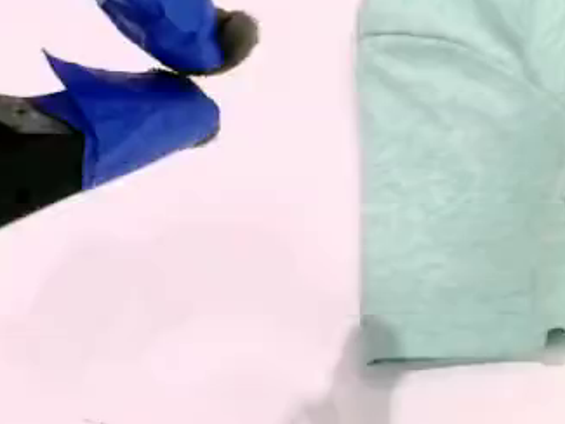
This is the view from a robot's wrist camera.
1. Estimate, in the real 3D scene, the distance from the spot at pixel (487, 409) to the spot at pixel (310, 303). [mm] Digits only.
47
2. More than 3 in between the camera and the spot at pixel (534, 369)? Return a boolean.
true
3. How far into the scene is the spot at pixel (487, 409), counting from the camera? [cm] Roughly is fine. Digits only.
14
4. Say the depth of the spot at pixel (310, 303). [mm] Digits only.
170
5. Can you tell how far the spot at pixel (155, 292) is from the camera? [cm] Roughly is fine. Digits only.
20
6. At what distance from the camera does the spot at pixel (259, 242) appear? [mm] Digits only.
182
